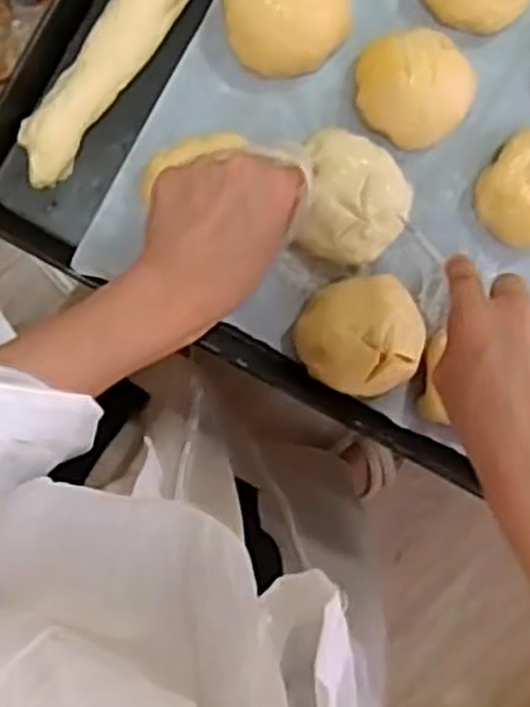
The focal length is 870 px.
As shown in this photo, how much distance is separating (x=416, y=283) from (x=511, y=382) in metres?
0.183

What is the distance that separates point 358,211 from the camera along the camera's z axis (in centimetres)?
52.1

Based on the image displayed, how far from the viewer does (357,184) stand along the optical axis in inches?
20.36

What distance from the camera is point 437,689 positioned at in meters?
1.448

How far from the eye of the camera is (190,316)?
0.446m

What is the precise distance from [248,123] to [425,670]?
1.154 metres

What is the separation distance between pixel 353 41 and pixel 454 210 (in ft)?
0.423

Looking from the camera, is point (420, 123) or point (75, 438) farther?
point (420, 123)

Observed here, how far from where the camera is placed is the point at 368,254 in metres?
0.538

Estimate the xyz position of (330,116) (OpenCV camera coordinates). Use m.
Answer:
(0.042, -0.151, 0.547)

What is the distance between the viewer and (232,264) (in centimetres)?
45.3

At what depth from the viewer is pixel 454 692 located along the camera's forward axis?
1.437 m

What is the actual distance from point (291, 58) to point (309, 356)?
18.4cm

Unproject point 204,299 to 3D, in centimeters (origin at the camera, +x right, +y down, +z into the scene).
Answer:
(-3.1, -2.8, 44.8)

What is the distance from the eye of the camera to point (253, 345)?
22.18 inches

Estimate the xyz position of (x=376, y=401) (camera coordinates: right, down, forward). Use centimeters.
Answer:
(7.3, 3.1, 57.2)

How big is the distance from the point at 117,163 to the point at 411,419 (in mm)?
250

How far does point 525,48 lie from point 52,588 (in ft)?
1.457

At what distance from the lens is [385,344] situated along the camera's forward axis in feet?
1.732

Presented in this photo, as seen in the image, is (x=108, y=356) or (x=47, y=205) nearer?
(x=108, y=356)
